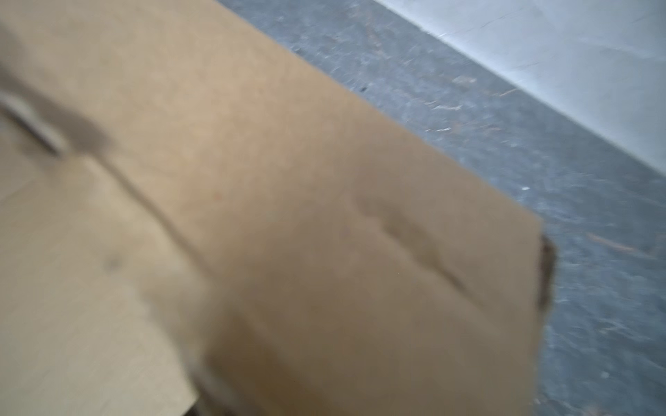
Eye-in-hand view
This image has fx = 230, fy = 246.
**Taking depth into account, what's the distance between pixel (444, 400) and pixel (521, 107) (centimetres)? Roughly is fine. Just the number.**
38

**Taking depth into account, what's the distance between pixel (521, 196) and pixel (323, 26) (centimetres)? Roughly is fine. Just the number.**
33

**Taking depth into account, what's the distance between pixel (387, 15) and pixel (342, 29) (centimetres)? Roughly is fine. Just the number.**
9

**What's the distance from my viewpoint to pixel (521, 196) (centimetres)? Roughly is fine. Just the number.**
27

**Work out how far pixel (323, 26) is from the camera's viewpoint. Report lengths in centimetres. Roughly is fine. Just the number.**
33

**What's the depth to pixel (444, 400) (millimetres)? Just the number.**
121

